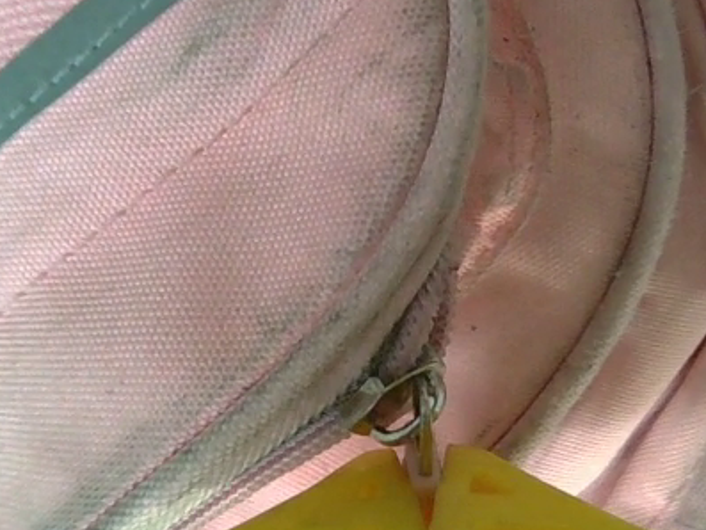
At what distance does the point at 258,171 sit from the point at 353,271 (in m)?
0.017

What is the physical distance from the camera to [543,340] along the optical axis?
0.113 meters

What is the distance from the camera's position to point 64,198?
0.314 feet

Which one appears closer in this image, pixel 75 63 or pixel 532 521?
pixel 532 521

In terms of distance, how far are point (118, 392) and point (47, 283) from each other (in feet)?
0.059

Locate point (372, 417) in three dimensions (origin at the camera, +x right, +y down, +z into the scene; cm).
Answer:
(0.3, 2.0, 9.3)

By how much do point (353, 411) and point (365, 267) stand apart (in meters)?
0.018

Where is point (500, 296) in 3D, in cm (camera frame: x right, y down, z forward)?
(2.4, 0.5, 11.1)

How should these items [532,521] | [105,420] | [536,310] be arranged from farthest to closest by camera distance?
1. [536,310]
2. [105,420]
3. [532,521]

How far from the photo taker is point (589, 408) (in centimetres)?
12.4

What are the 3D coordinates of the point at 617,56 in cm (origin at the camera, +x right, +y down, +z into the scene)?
(4.4, -3.4, 11.1)

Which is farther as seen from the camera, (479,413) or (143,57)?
(479,413)

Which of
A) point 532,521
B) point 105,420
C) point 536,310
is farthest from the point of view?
point 536,310

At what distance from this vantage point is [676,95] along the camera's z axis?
0.111m

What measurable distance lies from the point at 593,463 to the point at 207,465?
75 mm

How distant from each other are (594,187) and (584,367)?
0.096 ft

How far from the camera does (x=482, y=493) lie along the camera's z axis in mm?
78

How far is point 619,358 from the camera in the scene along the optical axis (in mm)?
124

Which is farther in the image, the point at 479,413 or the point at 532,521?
the point at 479,413

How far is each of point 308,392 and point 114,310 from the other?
2.8cm

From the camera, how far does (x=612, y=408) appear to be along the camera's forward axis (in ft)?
0.411

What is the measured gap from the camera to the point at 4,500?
0.097 metres

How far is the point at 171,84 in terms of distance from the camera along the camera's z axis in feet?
0.301
